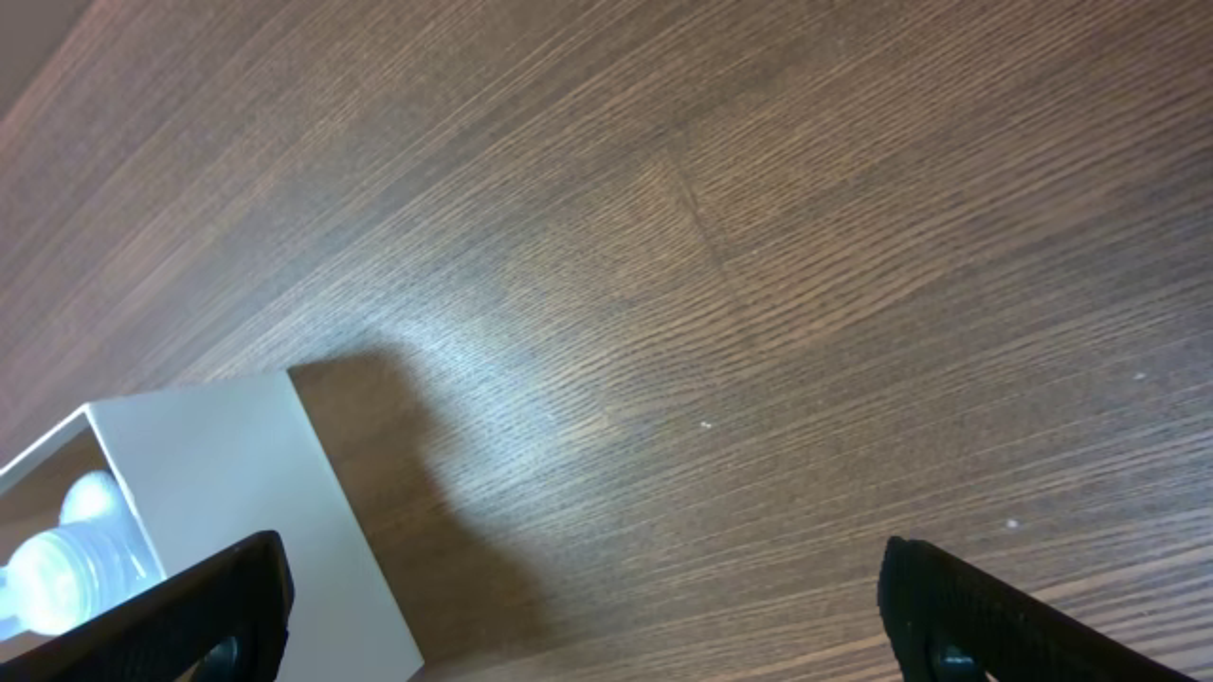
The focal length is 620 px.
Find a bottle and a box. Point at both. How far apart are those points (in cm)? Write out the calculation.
Bottle: at (55, 557), depth ≈ 24.0 cm
Box: at (209, 472), depth ≈ 28.6 cm
Offset across the image ≈ 3.9 cm
Depth offset = 28.6 - 24.0 = 4.6 cm
Distance = sqrt(offset across the image^2 + depth offset^2) = sqrt(3.9^2 + 4.6^2) = 6.0 cm
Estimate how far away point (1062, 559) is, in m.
0.226
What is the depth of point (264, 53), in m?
0.338
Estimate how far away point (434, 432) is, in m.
0.320
